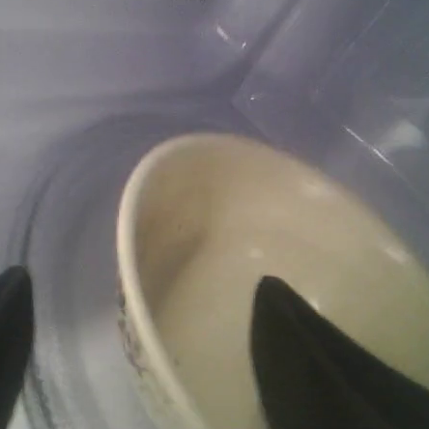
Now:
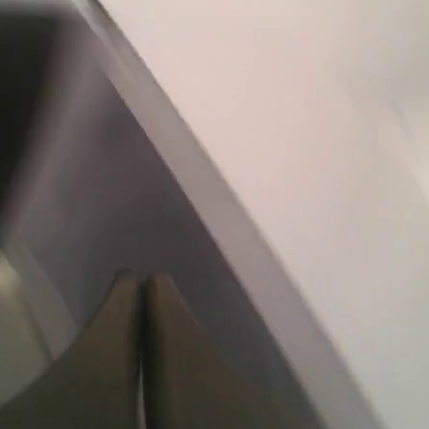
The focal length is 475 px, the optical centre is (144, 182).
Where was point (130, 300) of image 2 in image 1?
on the gripper
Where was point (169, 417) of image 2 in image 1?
on the gripper
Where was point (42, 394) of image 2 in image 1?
on the gripper
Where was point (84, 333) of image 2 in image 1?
on the gripper
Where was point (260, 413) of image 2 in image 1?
on the gripper
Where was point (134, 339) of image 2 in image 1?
on the gripper
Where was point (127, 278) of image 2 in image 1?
on the gripper
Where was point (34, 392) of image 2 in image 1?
on the gripper
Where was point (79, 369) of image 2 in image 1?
on the gripper
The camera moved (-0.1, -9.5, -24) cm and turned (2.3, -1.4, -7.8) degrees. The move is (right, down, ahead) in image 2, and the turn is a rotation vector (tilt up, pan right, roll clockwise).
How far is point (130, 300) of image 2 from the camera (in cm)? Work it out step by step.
Same point in image 1: it moves with the camera, so can't triangulate
Estimated depth: about 9.9 cm
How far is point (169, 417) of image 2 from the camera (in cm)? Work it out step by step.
Same point in image 1: it moves with the camera, so can't triangulate
Estimated depth: about 6.3 cm
